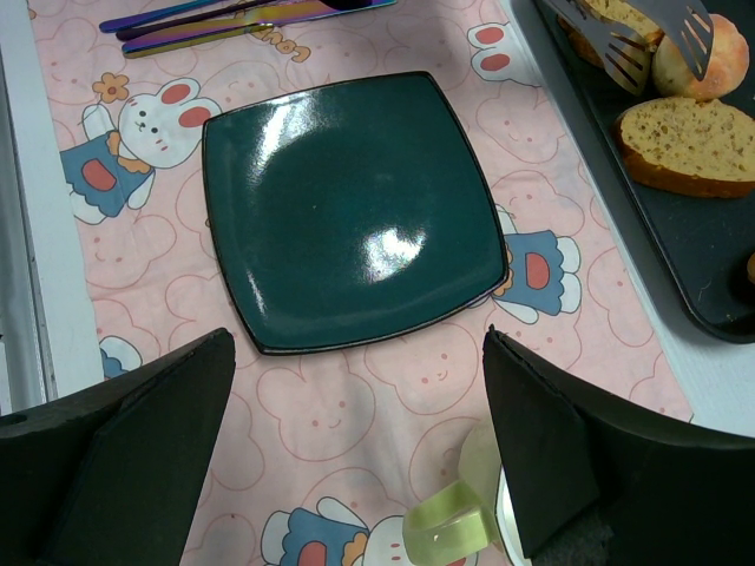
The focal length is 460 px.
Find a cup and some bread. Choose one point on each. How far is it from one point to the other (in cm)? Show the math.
Cup: pixel (467, 518), depth ≈ 19.0 cm
Bread: pixel (685, 146), depth ≈ 32.9 cm
Difference across the image ≈ 27.1 cm
Depth difference = 32.9 - 19.0 = 13.9 cm
Straight-line distance = √(difference across the image² + depth difference²) = √(27.1² + 13.9²) = 30.5 cm
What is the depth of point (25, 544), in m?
0.063
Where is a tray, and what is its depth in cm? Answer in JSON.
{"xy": [703, 236], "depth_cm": 33.5}
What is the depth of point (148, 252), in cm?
31.4
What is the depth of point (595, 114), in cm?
33.2
